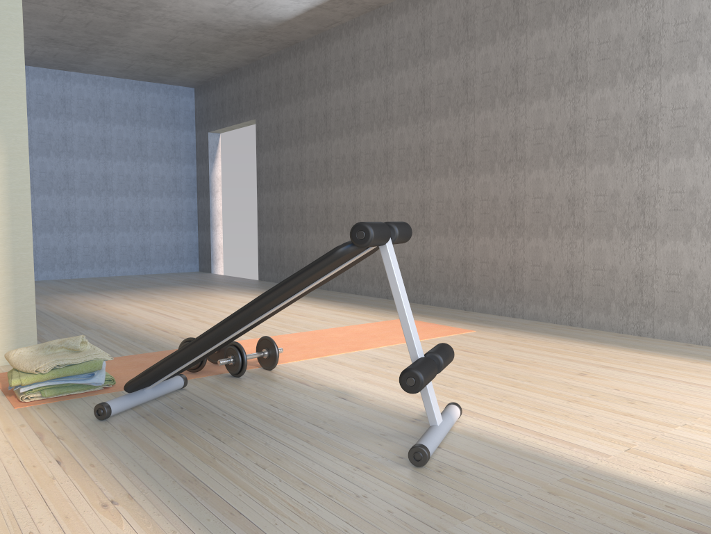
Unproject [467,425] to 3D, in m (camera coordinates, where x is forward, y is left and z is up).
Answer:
(2.26, -0.41, -0.58)

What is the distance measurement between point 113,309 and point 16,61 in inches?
103

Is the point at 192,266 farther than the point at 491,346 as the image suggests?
Yes

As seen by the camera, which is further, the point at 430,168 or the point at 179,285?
the point at 179,285

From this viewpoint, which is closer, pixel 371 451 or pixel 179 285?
pixel 371 451

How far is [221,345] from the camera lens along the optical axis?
2499mm

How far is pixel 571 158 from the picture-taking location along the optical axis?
4.30 meters

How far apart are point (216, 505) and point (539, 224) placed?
350cm

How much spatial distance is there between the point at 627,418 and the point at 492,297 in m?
2.60

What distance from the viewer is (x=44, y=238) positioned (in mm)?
8132

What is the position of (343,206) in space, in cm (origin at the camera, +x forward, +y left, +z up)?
(644, 13, 63)

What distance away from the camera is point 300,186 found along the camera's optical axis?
7065 millimetres

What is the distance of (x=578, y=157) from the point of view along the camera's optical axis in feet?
14.0

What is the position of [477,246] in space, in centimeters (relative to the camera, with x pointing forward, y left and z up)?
(502, -99, 17)

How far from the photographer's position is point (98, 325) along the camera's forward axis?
14.9 ft

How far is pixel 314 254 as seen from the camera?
6.92 m

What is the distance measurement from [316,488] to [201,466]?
40 cm

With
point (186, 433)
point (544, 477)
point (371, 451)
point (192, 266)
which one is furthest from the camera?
point (192, 266)

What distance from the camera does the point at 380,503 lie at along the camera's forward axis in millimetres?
1644

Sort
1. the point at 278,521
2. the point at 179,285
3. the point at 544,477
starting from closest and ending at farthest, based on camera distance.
the point at 278,521
the point at 544,477
the point at 179,285

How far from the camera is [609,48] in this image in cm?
404

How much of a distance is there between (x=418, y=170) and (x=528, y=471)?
3.96 meters

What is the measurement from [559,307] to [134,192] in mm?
6520
